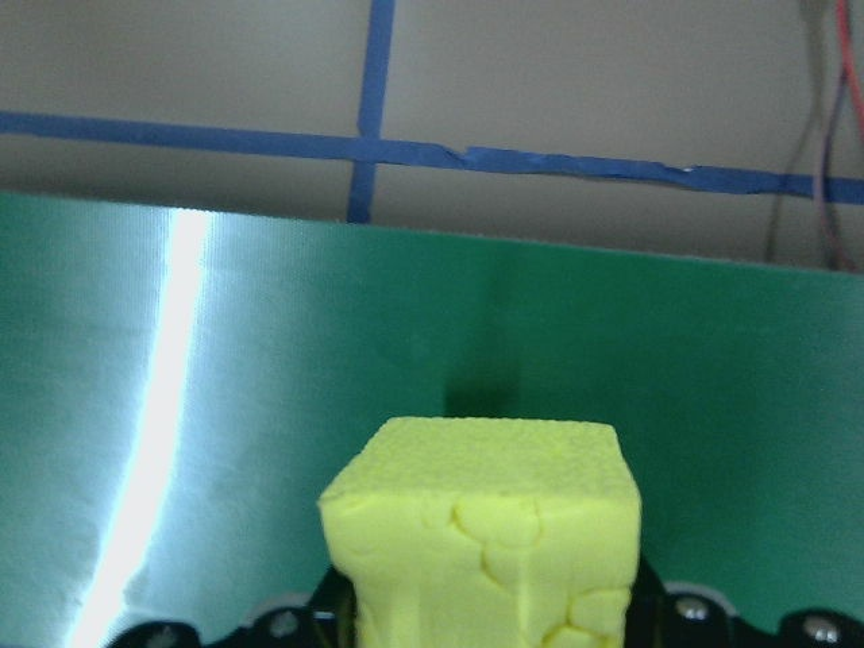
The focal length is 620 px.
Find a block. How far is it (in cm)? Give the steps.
Location: (478, 532)
Edges: (324, 532), (639, 532)
Size in pixels = 639 - 324 = 315 px
Real size ≈ 5.9 cm
Depth = focal length × real size / size in pixels = 620 × 5.9 / 315 = 11.6 cm
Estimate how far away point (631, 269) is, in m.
0.182
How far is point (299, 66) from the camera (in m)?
0.261
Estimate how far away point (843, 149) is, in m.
0.249
